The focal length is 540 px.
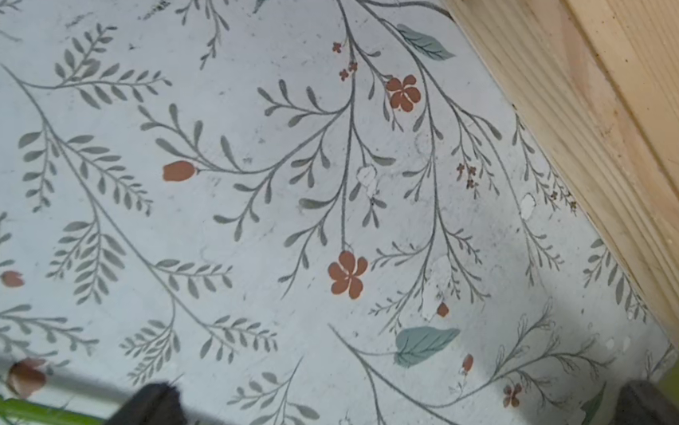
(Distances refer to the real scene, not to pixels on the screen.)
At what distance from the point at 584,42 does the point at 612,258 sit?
0.439ft

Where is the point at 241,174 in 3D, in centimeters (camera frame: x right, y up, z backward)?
(-3.6, 1.5, -21.3)

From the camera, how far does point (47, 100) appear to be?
0.19 m

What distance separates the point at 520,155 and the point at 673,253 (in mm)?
75

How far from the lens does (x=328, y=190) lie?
0.22 m

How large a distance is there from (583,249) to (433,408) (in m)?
0.10

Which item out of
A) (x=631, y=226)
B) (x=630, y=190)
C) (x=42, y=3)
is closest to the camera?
(x=42, y=3)

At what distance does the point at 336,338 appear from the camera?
240 mm

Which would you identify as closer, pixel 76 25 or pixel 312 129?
pixel 76 25

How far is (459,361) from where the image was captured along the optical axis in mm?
259

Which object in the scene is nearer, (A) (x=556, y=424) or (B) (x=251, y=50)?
(B) (x=251, y=50)

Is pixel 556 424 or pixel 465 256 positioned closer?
pixel 465 256

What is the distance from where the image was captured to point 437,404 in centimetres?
26.1

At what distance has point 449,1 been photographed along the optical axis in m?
0.21

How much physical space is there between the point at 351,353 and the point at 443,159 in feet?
0.28

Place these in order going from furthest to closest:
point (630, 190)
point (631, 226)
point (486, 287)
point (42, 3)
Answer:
point (486, 287) → point (631, 226) → point (630, 190) → point (42, 3)

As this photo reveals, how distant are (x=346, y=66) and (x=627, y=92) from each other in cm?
14.5

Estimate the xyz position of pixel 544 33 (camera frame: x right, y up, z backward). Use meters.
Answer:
(0.073, 0.060, -0.176)

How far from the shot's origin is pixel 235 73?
0.667 ft

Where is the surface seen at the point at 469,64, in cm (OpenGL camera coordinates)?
(5.8, 6.2, -22.6)

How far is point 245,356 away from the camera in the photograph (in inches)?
9.08

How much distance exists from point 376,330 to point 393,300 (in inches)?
0.54

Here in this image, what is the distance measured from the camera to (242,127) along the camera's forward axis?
0.685 feet
